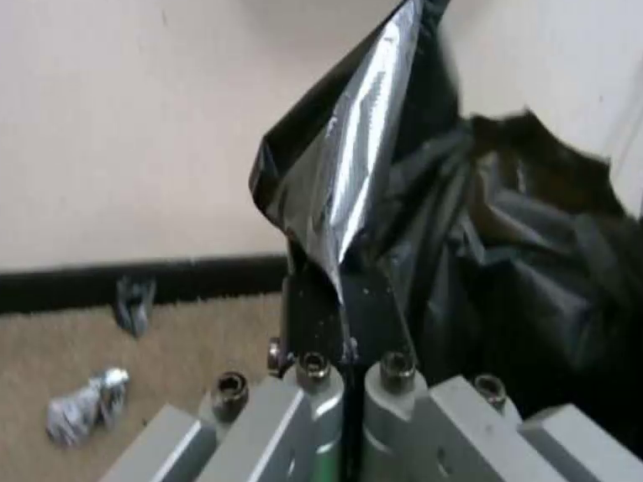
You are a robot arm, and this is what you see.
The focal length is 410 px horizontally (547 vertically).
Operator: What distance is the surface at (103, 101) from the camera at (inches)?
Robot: 16.6 in
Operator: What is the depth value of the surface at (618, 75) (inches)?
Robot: 22.0 in
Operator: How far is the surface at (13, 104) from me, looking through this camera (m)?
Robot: 0.401 m
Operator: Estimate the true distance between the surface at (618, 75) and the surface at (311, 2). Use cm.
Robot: 41.6 cm
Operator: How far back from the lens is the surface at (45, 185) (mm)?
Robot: 456 mm
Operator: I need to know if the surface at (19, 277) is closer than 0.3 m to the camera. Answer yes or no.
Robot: no
